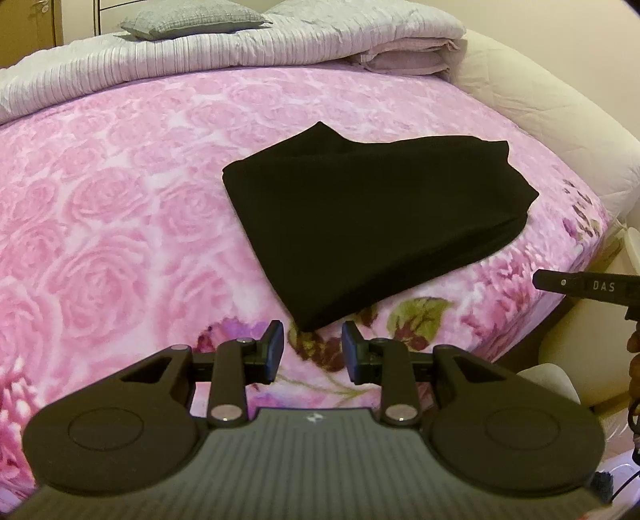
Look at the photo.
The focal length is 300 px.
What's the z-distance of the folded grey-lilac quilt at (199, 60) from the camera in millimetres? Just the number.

650

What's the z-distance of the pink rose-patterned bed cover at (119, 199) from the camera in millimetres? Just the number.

311

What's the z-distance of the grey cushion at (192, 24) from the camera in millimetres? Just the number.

621

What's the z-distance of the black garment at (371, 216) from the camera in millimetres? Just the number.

314

